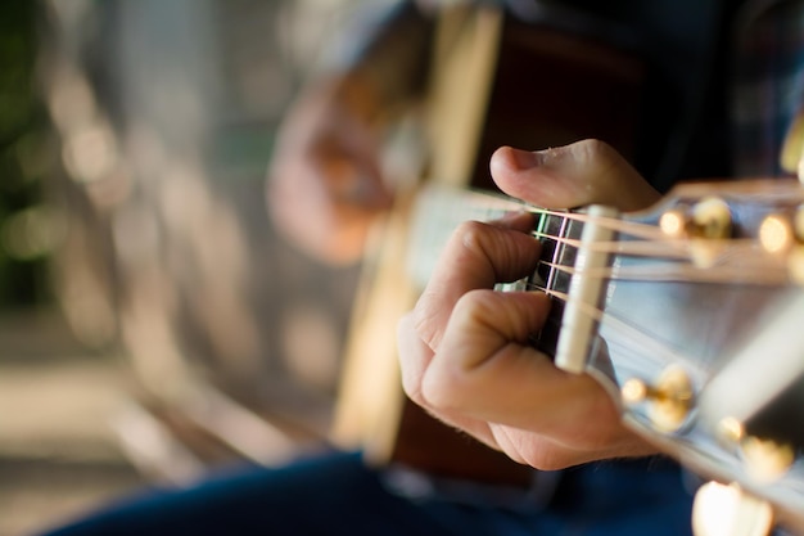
Operator: Along its longest axis, how long is the fret seen at [552, 274]?
Robot: 0.040 m
Operator: For my lab report, what is the width of the gold tuning peg seen at [699, 220]?
Robot: 0.009 m
Operator: How far are the fret seen at [552, 274] and the gold tuning peg seen at [699, 220] from each other?
Robot: 0.051 m
